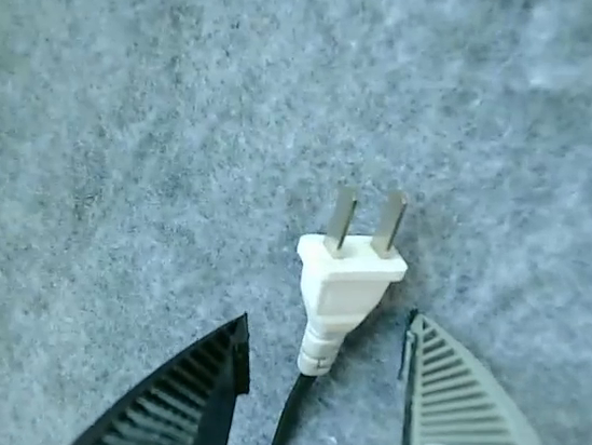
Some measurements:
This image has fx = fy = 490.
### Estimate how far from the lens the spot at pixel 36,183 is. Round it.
18 cm.

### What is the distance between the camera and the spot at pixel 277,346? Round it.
15 cm.

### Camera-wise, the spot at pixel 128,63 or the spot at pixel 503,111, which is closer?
The spot at pixel 503,111.

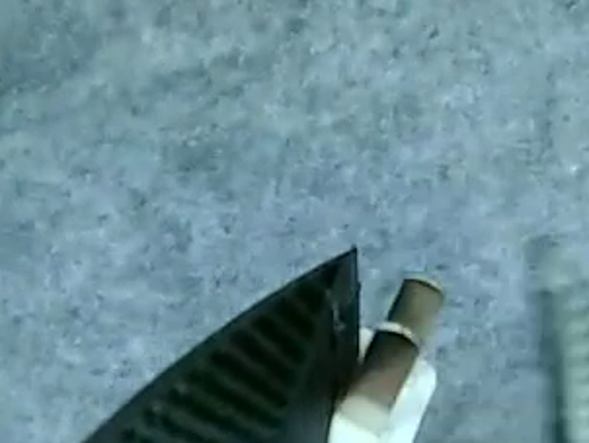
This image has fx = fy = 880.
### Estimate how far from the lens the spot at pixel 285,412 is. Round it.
10 cm.

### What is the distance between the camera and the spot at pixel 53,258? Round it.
18 cm.

